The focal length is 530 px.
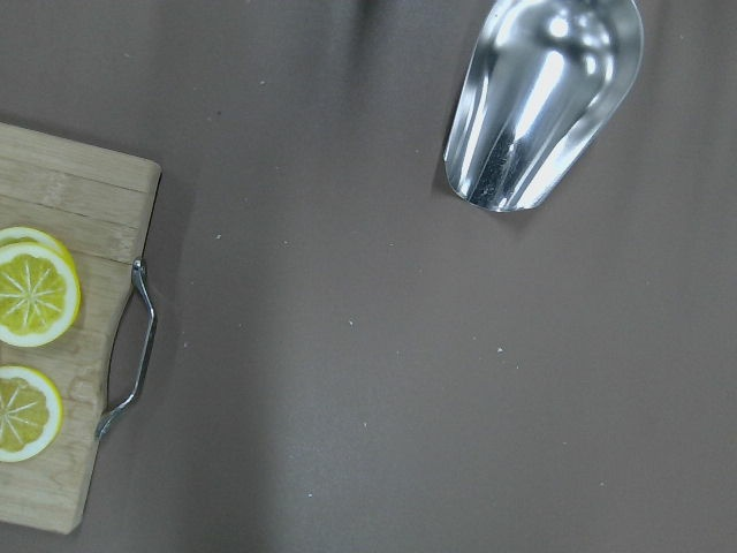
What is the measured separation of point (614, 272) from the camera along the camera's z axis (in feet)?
1.199

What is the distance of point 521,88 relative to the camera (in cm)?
33.0

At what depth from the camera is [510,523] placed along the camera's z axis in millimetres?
369

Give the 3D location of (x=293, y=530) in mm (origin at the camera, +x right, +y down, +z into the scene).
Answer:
(-52, 172, 359)

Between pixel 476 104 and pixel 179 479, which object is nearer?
pixel 476 104

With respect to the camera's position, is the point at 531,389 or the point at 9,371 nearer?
the point at 9,371

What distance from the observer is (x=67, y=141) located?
32.2 cm

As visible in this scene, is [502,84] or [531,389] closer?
[502,84]

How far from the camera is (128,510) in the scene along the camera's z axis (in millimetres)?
351

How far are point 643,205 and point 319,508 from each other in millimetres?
302

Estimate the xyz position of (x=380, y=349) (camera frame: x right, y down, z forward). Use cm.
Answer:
(0.7, 5.0, 35.7)

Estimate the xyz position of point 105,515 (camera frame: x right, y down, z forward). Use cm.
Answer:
(-17.4, 15.9, 35.0)

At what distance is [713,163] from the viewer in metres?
0.366

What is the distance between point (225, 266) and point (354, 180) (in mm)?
102

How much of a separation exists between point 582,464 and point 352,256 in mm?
216

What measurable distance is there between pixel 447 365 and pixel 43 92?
31.4 centimetres

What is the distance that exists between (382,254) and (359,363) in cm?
7.5

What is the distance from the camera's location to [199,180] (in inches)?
13.54

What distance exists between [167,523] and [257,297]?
162 mm

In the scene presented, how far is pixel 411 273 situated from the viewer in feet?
1.170

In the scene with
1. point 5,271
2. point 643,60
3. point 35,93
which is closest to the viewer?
point 5,271

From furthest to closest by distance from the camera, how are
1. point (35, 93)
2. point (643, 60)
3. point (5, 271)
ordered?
point (643, 60)
point (35, 93)
point (5, 271)

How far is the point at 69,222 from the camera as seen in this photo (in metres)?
0.323
